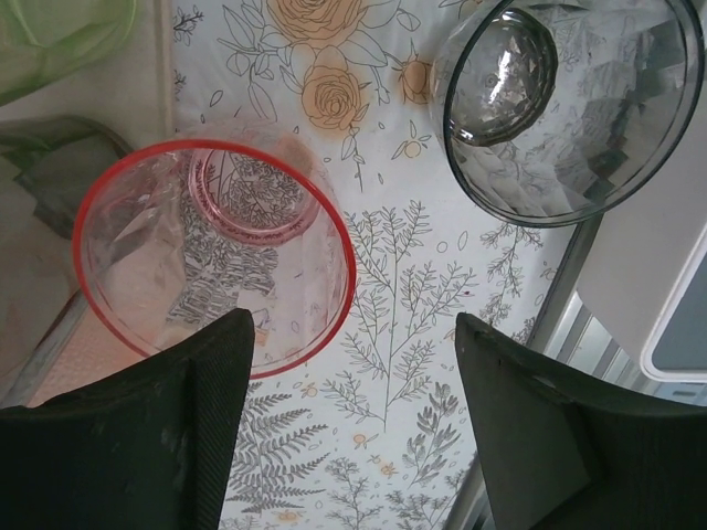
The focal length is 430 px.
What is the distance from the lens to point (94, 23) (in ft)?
0.452

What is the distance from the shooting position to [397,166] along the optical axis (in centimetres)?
20.8

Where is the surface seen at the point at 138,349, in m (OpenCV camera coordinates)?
(-0.069, 0.028, 0.141)

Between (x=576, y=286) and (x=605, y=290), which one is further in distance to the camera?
(x=576, y=286)

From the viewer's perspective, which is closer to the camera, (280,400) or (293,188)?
(293,188)

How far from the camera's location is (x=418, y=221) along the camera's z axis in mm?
223

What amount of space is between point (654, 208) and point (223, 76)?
19.4cm

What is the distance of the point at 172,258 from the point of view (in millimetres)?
226

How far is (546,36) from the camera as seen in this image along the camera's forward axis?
0.177 metres

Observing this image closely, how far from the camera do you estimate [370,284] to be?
24.1 cm

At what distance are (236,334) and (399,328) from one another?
14.5 cm

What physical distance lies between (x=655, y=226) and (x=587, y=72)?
72mm

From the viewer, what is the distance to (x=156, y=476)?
0.078 m

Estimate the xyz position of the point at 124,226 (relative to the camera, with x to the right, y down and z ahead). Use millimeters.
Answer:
(-76, -13, 145)

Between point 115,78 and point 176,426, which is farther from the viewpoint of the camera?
point 115,78

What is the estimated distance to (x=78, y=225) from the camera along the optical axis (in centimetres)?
11.8

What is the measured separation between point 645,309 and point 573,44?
116mm
